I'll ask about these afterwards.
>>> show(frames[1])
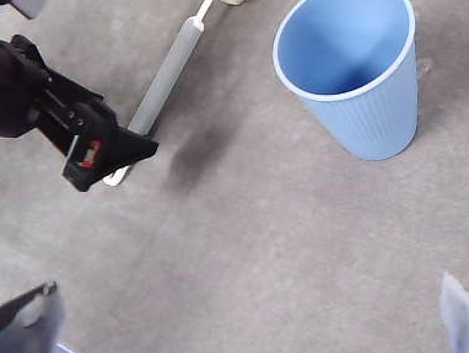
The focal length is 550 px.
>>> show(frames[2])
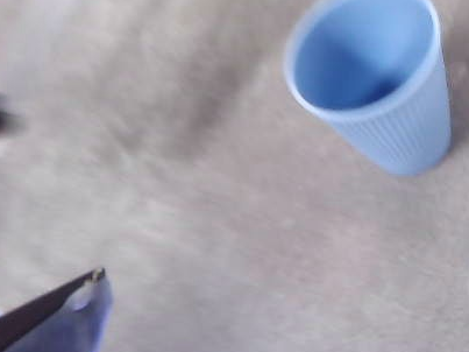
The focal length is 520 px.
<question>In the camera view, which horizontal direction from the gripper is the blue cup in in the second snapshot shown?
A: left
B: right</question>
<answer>B</answer>
